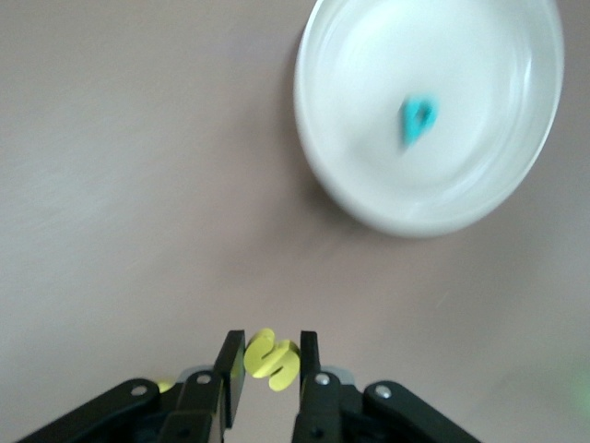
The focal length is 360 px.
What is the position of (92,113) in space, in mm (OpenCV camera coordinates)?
(-132, -70, 228)

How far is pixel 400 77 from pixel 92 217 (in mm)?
236

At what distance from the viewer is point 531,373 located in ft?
1.146

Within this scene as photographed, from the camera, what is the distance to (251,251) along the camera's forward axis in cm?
26.9

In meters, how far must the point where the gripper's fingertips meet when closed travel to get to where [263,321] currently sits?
0.123

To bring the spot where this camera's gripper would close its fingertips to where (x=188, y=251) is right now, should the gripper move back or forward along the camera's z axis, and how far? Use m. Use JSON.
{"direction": "forward", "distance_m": 0.096}

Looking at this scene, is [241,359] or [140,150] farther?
[140,150]

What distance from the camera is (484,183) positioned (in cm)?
27.9

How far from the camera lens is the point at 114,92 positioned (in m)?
0.227

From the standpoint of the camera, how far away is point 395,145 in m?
0.264

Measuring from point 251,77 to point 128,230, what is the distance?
0.135 metres

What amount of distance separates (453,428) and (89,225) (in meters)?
0.242

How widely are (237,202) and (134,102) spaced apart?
9.4 centimetres

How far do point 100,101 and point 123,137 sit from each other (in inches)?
0.99

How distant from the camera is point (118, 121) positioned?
232 millimetres

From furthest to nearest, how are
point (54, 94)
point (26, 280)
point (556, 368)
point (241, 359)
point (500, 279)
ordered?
point (556, 368), point (500, 279), point (26, 280), point (54, 94), point (241, 359)

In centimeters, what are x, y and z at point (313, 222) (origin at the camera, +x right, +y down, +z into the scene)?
(1.3, 0.0, 27.2)

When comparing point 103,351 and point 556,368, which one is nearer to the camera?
point 103,351

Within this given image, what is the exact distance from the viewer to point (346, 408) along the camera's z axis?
0.355 feet

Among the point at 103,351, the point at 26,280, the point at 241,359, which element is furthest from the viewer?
the point at 103,351

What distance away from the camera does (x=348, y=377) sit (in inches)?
7.83

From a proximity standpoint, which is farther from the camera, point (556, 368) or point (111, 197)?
point (556, 368)

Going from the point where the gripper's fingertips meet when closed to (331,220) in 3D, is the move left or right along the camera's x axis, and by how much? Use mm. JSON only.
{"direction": "right", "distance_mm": 37}

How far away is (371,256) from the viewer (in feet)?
0.944

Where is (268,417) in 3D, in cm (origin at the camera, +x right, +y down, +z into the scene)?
(-2.5, 16.7, 30.5)

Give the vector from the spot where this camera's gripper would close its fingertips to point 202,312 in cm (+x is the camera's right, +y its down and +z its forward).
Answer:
(-6.2, 0.9, 10.9)

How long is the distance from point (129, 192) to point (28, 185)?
6.2 cm
